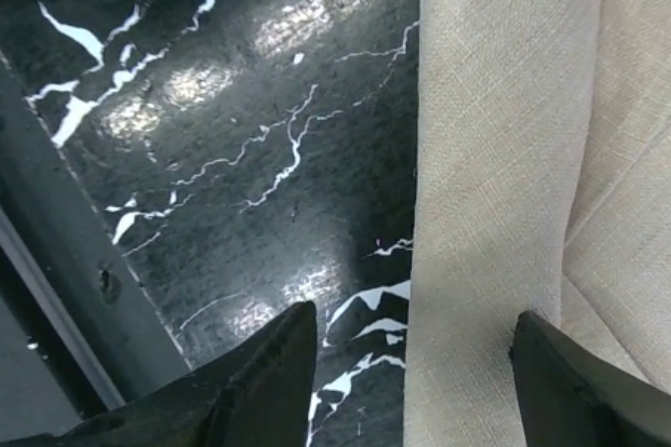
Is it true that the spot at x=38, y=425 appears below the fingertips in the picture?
Yes
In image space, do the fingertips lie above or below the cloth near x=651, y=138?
Below
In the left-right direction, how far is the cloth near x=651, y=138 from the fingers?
Right: 7.0 centimetres
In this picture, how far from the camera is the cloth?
16.7 centimetres
